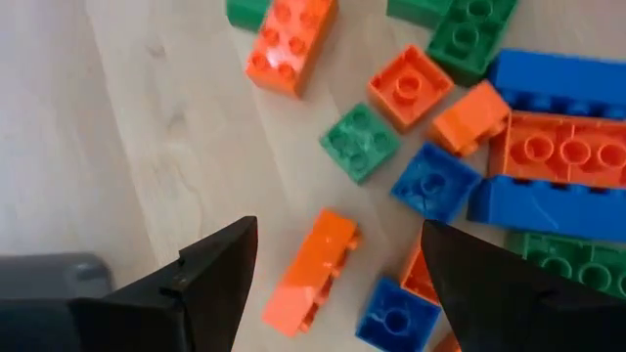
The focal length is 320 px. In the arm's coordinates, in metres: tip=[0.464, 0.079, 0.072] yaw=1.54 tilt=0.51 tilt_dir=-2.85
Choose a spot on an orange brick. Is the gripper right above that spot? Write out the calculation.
Orange brick: at (311, 271)
Where the gripper would land: (353, 230)
Error right in the image: about -0.020 m
Error up in the image: about -0.019 m
Image right, in the arm's axes = (cos(yaw), sin(yaw)) = (cos(1.54), sin(1.54)) = (0.031, 1.000)
Image up, in the arm's axes = (-sin(yaw), cos(yaw)) = (-1.000, 0.031)
Move = error right * image right + error up * image up = -0.020 * (0.031, 1.000) + (-0.019) * (-1.000, 0.031) = (0.018, -0.021) m
New position = tip + move = (0.464, 0.079) + (0.018, -0.021) = (0.482, 0.058) m
Length of the move = sqrt(0.018^2 + (-0.021)^2) = 0.028 m
Lined up (within 0.02 m)? 0.028 >= 0.02, so no
